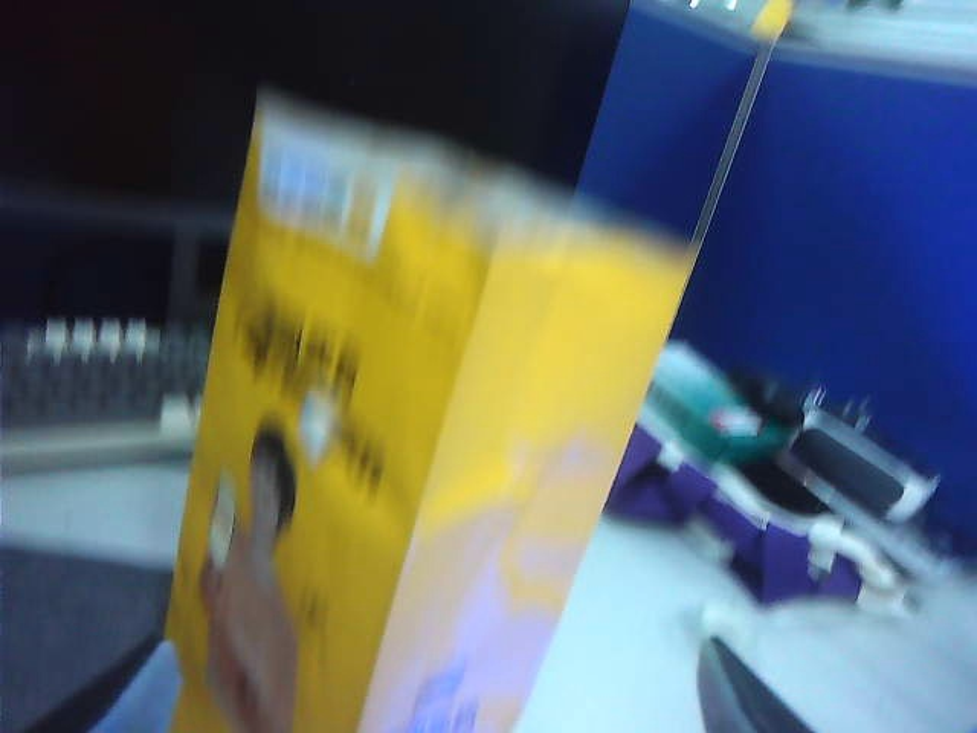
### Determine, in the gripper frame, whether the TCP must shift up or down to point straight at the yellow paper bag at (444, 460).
down

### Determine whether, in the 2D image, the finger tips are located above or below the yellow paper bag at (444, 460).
below

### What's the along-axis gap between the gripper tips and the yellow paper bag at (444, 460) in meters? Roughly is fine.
0.09 m

